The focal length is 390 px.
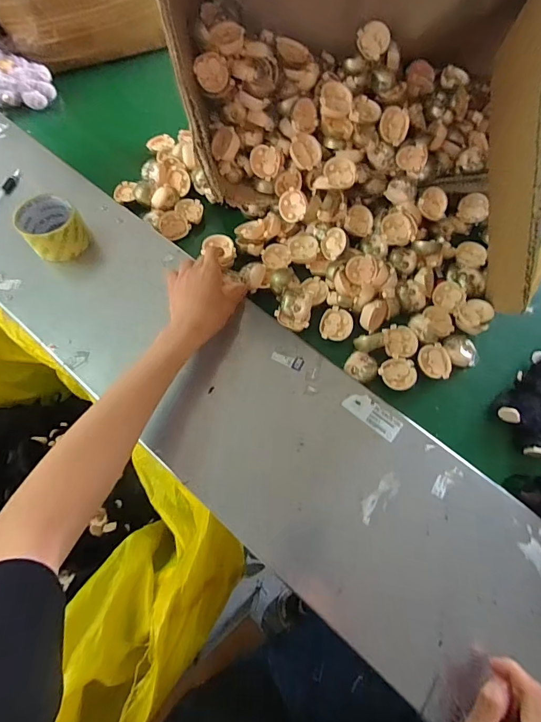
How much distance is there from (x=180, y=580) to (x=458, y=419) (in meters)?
0.42

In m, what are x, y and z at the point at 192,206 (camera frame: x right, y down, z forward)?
(-0.132, -0.278, 0.682)

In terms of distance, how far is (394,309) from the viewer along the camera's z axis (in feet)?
1.83

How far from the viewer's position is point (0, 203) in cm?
67.1

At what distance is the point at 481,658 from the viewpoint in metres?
0.40

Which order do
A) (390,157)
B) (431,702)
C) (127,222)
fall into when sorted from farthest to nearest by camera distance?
(127,222) → (390,157) → (431,702)

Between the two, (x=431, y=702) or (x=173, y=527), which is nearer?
(x=431, y=702)

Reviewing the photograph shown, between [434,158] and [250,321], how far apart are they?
15.72 inches

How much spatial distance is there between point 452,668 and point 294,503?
0.718ft

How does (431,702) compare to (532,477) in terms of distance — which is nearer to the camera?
(431,702)

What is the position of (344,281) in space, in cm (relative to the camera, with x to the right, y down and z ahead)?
(11.7, -12.5, 57.7)

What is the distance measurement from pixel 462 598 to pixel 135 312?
0.55 meters

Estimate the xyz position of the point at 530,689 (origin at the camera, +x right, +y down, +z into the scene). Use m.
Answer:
(0.228, 0.282, 0.343)

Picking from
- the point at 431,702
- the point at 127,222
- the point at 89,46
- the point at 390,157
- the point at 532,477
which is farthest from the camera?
the point at 89,46

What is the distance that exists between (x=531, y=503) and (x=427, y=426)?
146mm

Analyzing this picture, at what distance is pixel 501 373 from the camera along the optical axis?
543 mm

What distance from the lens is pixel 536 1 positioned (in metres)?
0.39

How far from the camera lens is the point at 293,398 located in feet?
1.70

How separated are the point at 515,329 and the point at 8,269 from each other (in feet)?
2.56

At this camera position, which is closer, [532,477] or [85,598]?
[532,477]

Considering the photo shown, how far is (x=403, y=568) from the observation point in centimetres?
43.6

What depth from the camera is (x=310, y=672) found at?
0.47 m

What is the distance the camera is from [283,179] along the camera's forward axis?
58.9 cm
